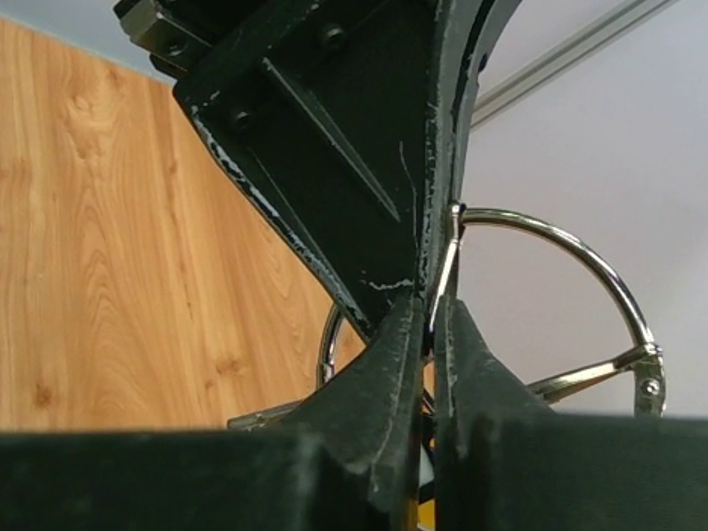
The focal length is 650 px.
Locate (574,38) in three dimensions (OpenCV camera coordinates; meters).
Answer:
(0.315, -0.325, 0.885)

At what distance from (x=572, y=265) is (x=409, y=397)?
84.3 cm

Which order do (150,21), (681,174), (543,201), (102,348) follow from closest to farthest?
(150,21)
(102,348)
(681,174)
(543,201)

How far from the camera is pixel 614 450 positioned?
3.2 cm

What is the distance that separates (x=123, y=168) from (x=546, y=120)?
600 mm

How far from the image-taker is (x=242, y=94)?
154 mm

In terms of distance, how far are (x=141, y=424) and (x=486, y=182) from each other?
0.639 metres

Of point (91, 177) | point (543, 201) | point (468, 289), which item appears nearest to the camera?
point (91, 177)

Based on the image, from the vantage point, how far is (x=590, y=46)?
2.917 ft

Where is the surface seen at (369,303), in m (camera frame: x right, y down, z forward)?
(0.004, 0.009, 0.158)

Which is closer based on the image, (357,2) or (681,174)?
(357,2)

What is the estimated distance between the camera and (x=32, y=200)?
1.788 feet

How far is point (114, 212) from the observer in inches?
23.54

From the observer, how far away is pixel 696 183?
0.783m

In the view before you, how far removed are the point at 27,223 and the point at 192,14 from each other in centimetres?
44.2

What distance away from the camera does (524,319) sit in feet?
3.007

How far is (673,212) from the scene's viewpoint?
798 millimetres

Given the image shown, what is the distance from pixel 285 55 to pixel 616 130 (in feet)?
2.687

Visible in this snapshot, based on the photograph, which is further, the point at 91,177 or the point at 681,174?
the point at 681,174

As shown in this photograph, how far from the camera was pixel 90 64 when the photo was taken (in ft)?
2.153

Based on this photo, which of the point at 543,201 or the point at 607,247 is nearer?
the point at 607,247

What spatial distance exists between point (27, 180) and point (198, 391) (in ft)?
0.725

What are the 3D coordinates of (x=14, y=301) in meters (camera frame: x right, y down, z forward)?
(-0.243, 0.025, 0.499)
